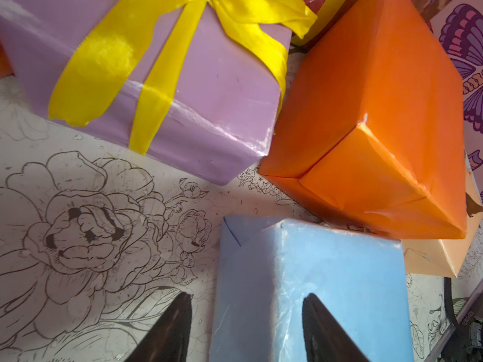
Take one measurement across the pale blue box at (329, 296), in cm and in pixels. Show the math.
True size ≈ 13.7 cm
Edges: (216, 296), (407, 296)
Size in the image = 407 - 216 = 191 px
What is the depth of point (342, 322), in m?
0.117
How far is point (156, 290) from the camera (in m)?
0.151
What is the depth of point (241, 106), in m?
0.121
